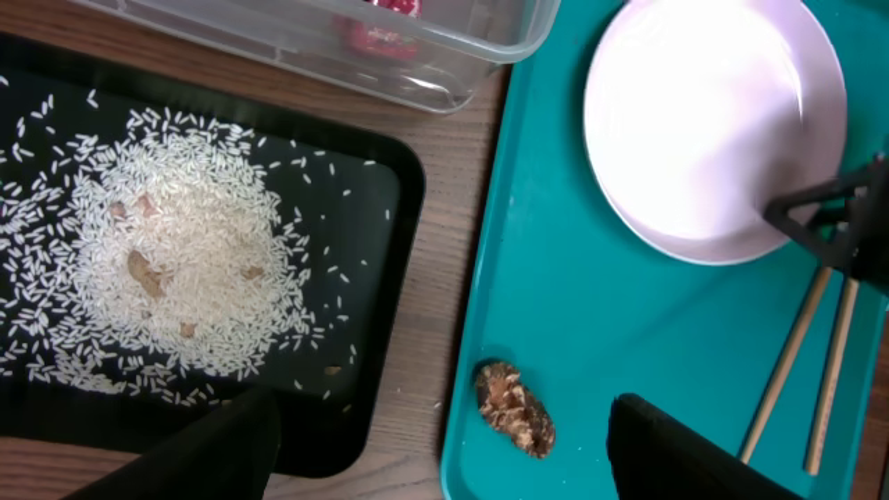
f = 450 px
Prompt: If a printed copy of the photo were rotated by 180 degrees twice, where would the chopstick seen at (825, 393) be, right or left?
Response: right

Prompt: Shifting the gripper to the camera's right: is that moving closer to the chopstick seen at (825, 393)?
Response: yes

